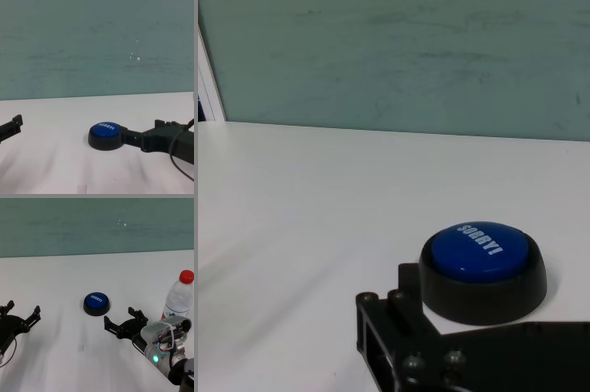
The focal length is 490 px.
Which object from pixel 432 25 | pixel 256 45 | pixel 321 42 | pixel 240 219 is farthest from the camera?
pixel 256 45

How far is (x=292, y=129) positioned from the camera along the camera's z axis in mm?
761

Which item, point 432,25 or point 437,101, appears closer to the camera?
point 432,25

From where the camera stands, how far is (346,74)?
0.687 metres

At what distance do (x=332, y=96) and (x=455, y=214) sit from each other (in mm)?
337

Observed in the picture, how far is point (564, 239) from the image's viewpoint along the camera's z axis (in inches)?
15.73

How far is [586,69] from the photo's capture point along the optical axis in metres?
0.545

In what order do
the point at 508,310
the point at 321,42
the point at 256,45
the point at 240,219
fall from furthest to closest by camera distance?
1. the point at 256,45
2. the point at 321,42
3. the point at 240,219
4. the point at 508,310

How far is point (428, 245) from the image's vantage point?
0.344 metres

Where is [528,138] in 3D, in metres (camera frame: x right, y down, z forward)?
(0.165, -0.071, 0.608)

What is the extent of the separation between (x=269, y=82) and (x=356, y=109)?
0.153 metres

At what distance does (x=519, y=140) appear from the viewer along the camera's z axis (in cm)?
60.6

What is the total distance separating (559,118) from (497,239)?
311 millimetres

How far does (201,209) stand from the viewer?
524mm

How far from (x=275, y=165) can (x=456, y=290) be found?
1.268ft

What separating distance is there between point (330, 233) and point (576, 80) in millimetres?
326

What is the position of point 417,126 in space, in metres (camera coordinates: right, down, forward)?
(0.033, -0.094, 0.672)

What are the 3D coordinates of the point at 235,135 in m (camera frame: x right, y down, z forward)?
(-0.241, -0.091, 0.760)

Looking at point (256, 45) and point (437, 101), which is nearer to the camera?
point (437, 101)

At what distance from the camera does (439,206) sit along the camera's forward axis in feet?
1.560

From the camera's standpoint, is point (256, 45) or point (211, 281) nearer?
point (211, 281)

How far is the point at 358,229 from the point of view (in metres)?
0.449

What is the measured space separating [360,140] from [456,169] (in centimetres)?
17.6
